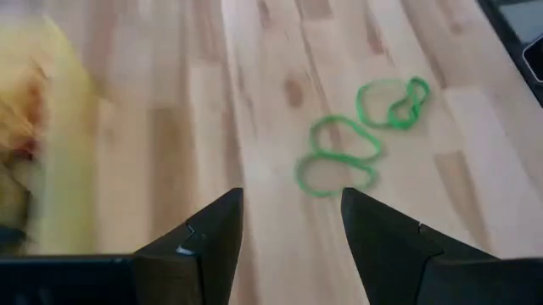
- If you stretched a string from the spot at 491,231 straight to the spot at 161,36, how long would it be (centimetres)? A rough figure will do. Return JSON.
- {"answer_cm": 40}
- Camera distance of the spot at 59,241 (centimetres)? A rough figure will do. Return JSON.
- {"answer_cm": 20}
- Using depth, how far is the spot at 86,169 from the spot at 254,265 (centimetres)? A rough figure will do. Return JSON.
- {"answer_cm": 18}
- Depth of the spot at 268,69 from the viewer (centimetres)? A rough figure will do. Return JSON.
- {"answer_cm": 31}
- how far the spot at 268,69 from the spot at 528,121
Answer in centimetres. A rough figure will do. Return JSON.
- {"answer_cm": 28}
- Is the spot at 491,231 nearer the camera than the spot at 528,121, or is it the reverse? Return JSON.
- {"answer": "spot at 491,231"}
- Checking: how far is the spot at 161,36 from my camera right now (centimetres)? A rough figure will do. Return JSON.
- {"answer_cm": 33}
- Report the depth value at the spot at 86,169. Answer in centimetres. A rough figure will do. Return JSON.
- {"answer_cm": 25}
